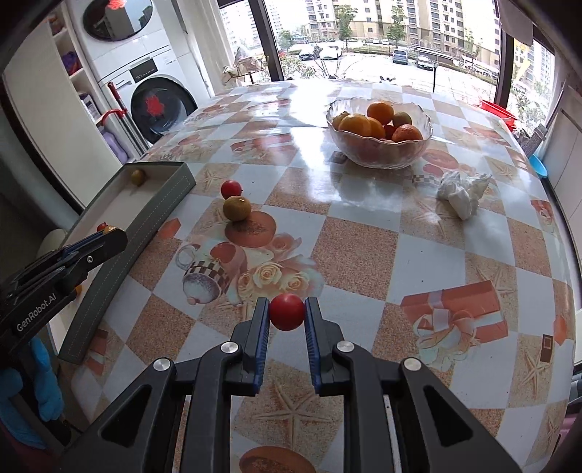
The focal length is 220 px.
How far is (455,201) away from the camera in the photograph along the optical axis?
157mm

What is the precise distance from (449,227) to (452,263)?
1.50 inches

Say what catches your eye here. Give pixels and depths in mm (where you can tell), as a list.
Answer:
- table (363,247): 172 mm
- small red tomato (287,311): 106 mm
- glass bowl (378,160)

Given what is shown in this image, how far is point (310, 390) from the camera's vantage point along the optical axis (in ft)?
0.401

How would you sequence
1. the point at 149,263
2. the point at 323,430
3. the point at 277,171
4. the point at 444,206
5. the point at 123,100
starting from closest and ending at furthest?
the point at 323,430, the point at 444,206, the point at 149,263, the point at 277,171, the point at 123,100

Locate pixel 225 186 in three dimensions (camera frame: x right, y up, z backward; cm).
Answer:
(-6.2, 6.5, -22.0)

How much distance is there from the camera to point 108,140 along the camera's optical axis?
2.940 ft

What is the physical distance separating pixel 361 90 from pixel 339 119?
0.264m

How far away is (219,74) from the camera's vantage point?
1.230 metres

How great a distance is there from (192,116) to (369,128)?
480 millimetres

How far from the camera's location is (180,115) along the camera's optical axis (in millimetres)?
921

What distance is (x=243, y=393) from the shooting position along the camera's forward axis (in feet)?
0.206

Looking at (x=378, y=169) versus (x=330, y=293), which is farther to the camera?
(x=378, y=169)

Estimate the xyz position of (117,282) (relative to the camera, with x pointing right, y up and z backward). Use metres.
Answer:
(-0.188, -0.037, -0.197)

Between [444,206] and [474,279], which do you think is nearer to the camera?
[474,279]

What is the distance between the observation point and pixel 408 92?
0.332 metres

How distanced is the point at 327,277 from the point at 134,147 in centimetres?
144.4

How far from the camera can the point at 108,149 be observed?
0.666 m
